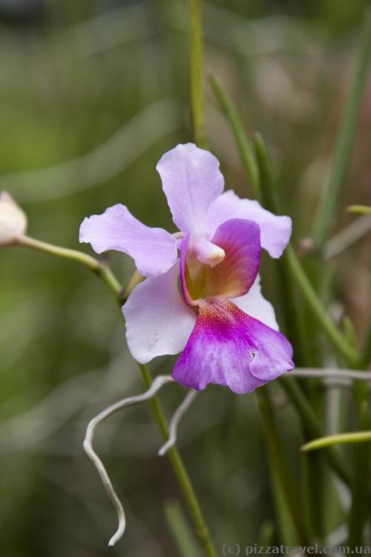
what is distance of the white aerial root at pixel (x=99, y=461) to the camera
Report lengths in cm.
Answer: 23.3
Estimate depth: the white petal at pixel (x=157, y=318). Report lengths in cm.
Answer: 21.6
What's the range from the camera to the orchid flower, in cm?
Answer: 23.7
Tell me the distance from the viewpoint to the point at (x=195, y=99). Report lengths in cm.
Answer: 26.3
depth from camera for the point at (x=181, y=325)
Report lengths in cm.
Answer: 21.8
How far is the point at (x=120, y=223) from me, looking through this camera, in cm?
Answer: 21.6
